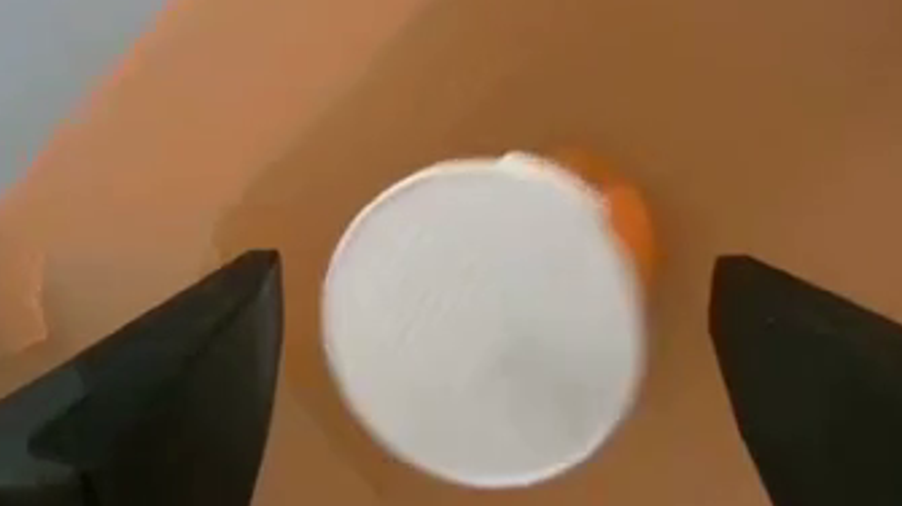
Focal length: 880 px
I'm the arm. In my wrist camera, how far is the orange medicine bottle above or below where I'm pointing?
Answer: down by 1.1 centimetres
Still short of the orange medicine bottle after the jaws advance 3 centimetres straight ahead?
[A] Yes
[B] No
Answer: B
